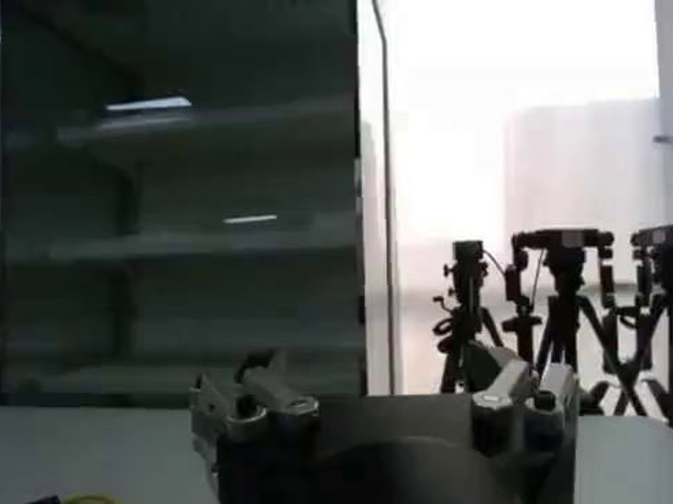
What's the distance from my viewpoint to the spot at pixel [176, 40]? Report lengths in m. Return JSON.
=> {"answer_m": 1.56}
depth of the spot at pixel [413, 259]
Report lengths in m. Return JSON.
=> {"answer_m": 1.55}
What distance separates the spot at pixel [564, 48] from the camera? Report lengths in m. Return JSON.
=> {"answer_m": 1.54}
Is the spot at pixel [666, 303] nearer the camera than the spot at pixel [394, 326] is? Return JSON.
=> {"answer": true}
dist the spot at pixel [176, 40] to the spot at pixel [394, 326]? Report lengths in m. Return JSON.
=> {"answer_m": 1.19}
